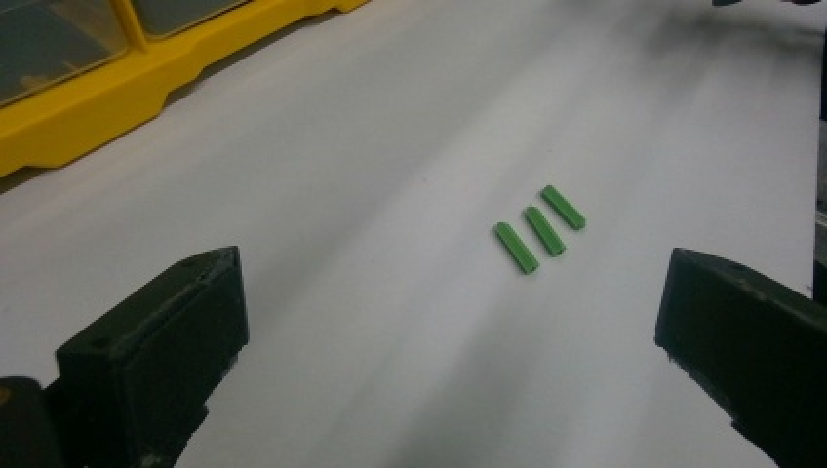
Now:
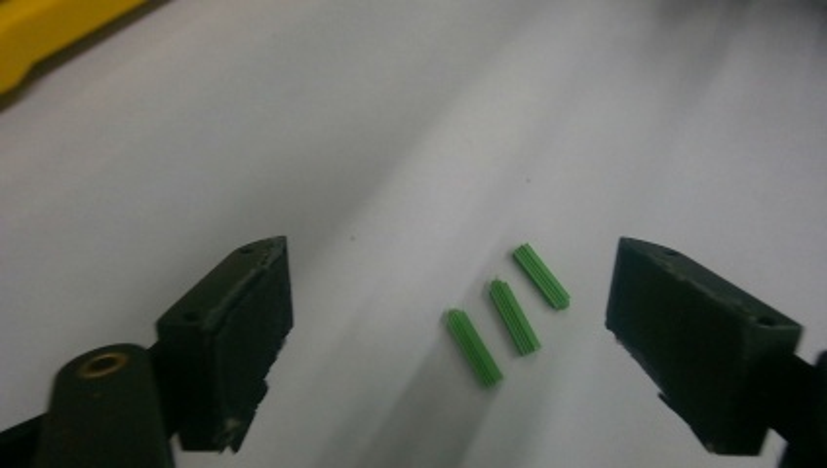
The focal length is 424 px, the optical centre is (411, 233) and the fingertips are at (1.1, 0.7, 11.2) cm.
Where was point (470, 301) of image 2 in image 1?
[511, 219]
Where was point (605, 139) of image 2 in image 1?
[610, 125]
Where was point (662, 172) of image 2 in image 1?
[657, 149]
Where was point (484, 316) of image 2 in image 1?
[522, 229]
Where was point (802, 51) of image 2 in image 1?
[762, 73]
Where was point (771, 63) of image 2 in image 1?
[740, 80]
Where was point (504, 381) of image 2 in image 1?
[540, 270]
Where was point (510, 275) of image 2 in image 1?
[540, 205]
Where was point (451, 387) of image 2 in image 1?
[497, 276]
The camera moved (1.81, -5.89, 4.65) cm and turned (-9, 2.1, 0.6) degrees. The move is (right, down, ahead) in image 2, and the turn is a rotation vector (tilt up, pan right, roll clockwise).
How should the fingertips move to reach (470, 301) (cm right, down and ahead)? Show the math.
Same point in image 1: (511, 219)
Lens distortion: small
Corrected for the turn = (511, 219) rotated by (9, -2.1, -0.6) degrees = (496, 151)
Disparity in y = 151 - 301 = -150 px
Pixels from centre = 151 - 233 = -82 px
Depth = (focal length · move down - pixels from centre · move ahead) / disparity = (424 · (-5.89) - (-82) · 4.65) / (-150) = (-2497.36 - (-381.3)) / (-150) = -2116.06 / (-150) = 14.1 cm
Right of the camera = (x - centre x) · depth / focal length = (470 - 411) · 14.1 / 424 = 2.0 cm
Down from the camera = (y - centre y) · depth / focal length = (301 - 233) · 14.1 / 424 = 2.3 cm
Offset = (right, down, depth) - fingertips = (2.0, 2.3, 14.1) - (1.1, 0.7, 11.2) = (0.9, 1.6, 2.9) cm
Is that point where the fingertips would close? no
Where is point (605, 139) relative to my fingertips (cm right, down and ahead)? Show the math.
Same point in image 1: (610, 125)
Lens distortion: small
Corrected for the turn = (610, 125) rotated by (9, -2.1, -0.6) degrees = (600, 51)
Disparity in y = 51 - 139 = -88 px
Pixels from centre = 51 - 233 = -182 px
Depth = (focal length · move down - pixels from centre · move ahead) / disparity = (424 · (-5.89) - (-182) · 4.65) / (-88) = (-2497.36 - (-846.3)) / (-88) = -1651.06 / (-88) = 18.8 cm
Right of the camera = (x - centre x) · depth / focal length = (605 - 411) · 18.8 / 424 = 8.6 cm
Down from the camera = (y - centre y) · depth / focal length = (139 - 233) · 18.8 / 424 = -4.2 cm
Offset = (right, down, depth) - fingertips = (8.6, -4.2, 18.8) - (1.1, 0.7, 11.2) = (7.5, -4.9, 7.6) cm
Is that point where the fingertips would close? no
